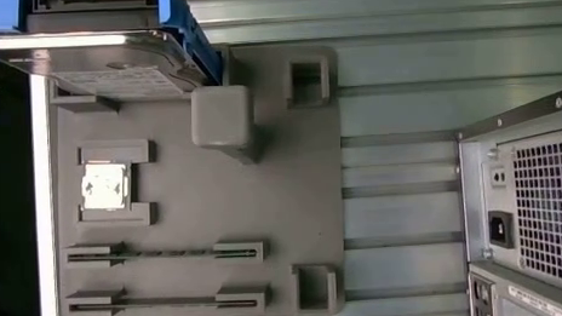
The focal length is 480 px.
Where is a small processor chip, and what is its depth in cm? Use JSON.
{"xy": [107, 184], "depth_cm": 35.5}
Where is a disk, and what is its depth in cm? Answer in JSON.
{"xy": [97, 49], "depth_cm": 23.4}
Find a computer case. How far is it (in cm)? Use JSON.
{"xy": [544, 225], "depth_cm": 27.5}
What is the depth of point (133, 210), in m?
0.357
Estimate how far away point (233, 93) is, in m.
0.230
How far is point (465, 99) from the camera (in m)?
0.377
